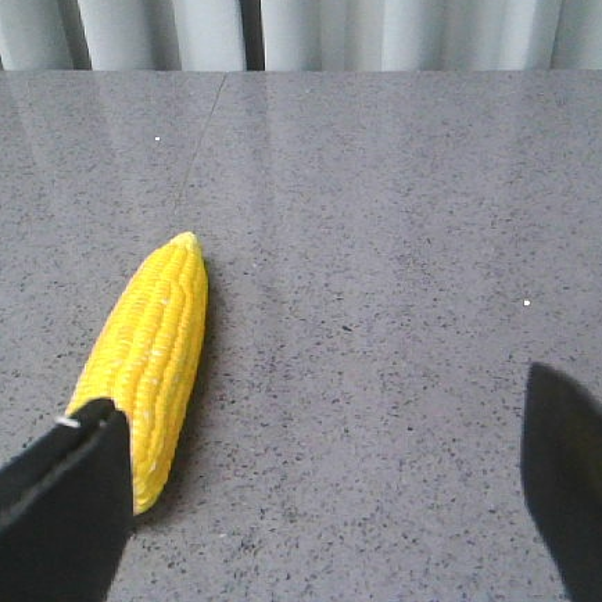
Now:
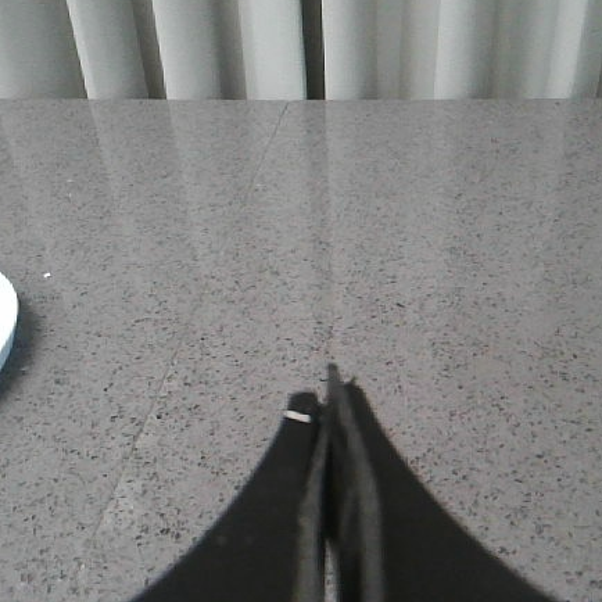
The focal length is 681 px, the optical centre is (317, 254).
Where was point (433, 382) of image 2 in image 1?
[382, 423]
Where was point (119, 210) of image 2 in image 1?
[40, 213]
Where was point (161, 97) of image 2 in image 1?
[86, 68]
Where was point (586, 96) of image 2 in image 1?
[539, 67]
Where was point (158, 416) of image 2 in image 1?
hidden
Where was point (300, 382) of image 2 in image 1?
[239, 428]
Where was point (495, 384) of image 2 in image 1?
[447, 424]
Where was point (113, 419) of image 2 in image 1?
hidden
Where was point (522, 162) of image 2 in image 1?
[473, 149]
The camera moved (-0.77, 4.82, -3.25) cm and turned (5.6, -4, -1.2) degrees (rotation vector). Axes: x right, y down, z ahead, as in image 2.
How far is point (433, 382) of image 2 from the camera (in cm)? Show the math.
In image 1: (382, 423)
Lens distortion: small
Corrected for the turn = (382, 423) rotated by (-5.6, 4, 1.2) degrees = (429, 500)
Shift in y = 500 - 382 = 118 px
Pixels from centre = 500 - 254 = 246 px
Depth = (focal length * move down - pixels from centre * move ahead) / shift = (681 * 4.82 - 246 * (-3.25)) / 118 = (3282.42 - (-799.5)) / 118 = 4081.92 / 118 = 34.6 cm
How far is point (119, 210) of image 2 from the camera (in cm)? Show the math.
In image 1: (40, 213)
Lens distortion: small
Corrected for the turn = (40, 213) rotated by (-5.6, 4, 1.2) degrees = (95, 275)
Shift in y = 275 - 210 = 65 px
Pixels from centre = 275 - 254 = 21 px
Depth = (focal length * move down - pixels from centre * move ahead) / shift = (681 * 4.82 - 21 * (-3.25)) / 65 = (3282.42 - (-68.25)) / 65 = 3350.67 / 65 = 51.5 cm
